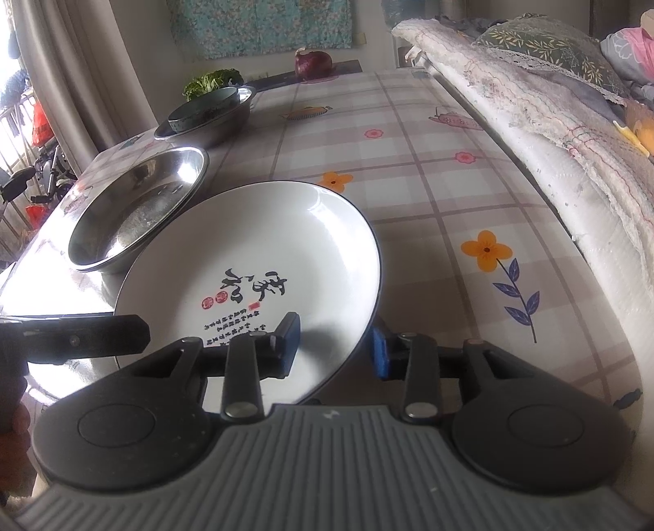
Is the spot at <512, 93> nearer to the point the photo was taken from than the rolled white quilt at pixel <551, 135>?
no
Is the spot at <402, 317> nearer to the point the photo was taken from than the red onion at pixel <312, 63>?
yes
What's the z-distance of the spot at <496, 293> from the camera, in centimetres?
Roughly 16.9cm from the viewpoint.
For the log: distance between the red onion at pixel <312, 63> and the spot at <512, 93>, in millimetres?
504mm
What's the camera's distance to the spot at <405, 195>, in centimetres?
Approximately 24.8cm.
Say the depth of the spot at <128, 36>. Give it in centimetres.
Estimated at 115.9cm.
